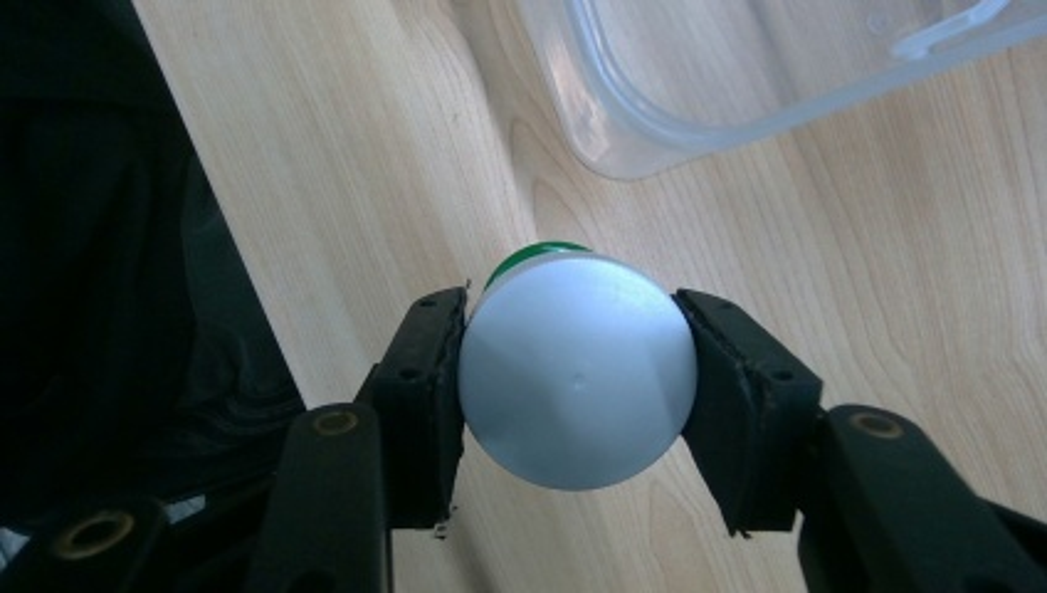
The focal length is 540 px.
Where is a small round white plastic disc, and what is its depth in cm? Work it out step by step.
Location: (579, 364)
Opposite edges: (473, 321), (683, 426)
Size in pixels = √((683 − 473)² + (426 − 321)²) = 235 px
Real size ≈ 3.7 cm
Depth = focal length × real size ÷ size in pixels = 540 × 3.7 ÷ 235 = 8.5 cm
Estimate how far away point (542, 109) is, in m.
0.23
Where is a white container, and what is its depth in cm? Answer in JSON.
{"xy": [682, 77], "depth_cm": 23.4}
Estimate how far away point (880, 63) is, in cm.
23.6
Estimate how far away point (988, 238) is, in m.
0.24
